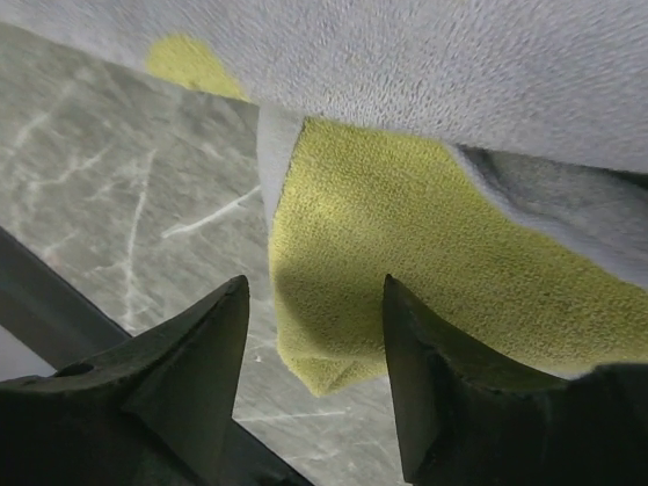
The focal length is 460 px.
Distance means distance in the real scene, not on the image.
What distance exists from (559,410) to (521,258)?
99 millimetres

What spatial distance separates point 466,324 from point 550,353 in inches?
0.99

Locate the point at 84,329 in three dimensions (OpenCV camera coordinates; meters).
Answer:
(-0.168, 0.061, 0.320)

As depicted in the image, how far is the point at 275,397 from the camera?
26.6cm

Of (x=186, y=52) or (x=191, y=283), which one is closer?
(x=186, y=52)

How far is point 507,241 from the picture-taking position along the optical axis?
0.433 feet

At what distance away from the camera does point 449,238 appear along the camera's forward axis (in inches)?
5.43

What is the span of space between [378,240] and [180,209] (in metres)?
0.111

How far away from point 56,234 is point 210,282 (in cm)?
11.3

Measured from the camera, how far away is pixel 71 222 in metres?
0.260

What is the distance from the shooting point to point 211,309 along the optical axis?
11.4 centimetres

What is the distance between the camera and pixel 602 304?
0.125 metres

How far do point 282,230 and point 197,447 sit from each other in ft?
0.253

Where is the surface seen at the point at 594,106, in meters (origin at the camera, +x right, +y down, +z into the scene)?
(0.049, -0.025, 0.081)

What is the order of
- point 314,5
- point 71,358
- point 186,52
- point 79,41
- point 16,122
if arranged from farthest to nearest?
point 71,358
point 16,122
point 79,41
point 186,52
point 314,5

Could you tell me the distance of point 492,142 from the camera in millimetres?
95

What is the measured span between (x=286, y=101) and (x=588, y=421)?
0.102 m

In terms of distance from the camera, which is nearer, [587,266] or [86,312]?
[587,266]

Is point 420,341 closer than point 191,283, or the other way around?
point 420,341

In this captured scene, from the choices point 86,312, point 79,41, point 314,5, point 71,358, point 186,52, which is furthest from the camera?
point 71,358

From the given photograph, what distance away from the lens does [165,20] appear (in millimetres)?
129

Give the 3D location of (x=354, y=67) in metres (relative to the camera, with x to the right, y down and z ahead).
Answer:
(0.007, -0.040, 0.104)

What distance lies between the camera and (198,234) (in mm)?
219
